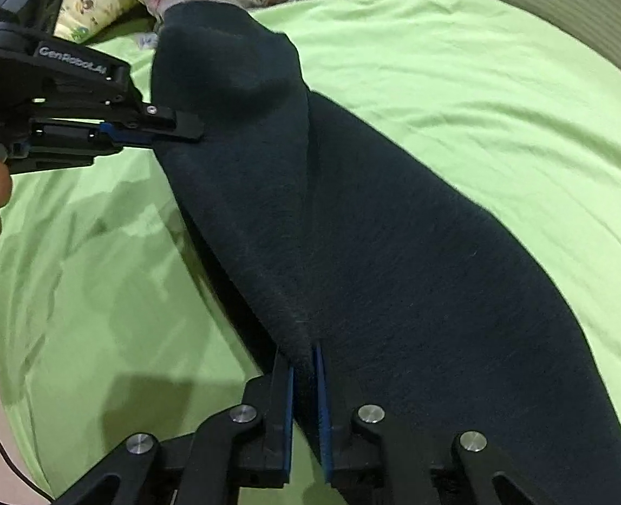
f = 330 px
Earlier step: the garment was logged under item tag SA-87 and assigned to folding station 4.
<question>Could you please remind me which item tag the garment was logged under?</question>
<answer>SA-87</answer>
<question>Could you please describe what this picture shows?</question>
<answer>Two black grippers are holding a dark piece of fabric or clothing over a light green sheet.</answer>
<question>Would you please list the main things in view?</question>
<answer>Dark fabric, green sheet, black grippers, patterned fabric</answer>
<question>Between the spot at x=116, y=280 and the spot at x=536, y=36, how far is it? [inches] A rough figure will do.</question>
<answer>20 inches.</answer>
<question>What is the Euclidean distance between the spot at x=360, y=0 and the point near x=384, y=258? [inches] A rough figure will do.</question>
<answer>16 inches.</answer>
<question>For this image, determine the depth of the spot at x=308, y=39. [inches] A rough figure will do.</question>
<answer>12 inches.</answer>
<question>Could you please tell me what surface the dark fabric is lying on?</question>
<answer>A light green sheet</answer>
<question>Need depth of the point near x=384, y=258 from the camera. [inches] A rough figure will do.</question>
<answer>6 inches.</answer>
